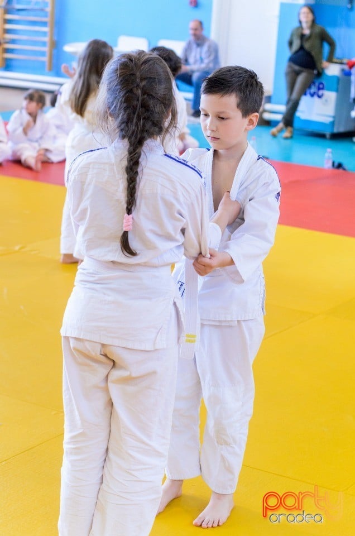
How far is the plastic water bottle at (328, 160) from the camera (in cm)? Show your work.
Edges: (329, 148), (327, 169)
Actual size: about 24.7 cm
Size in the image = sqrt((329 - 327)^2 + (169 - 148)^2) = 21 px
Focal length: about 720 px
Distance = focal length * actual size / size in the image = 720 * 24.7 / 21 = 846.9 cm
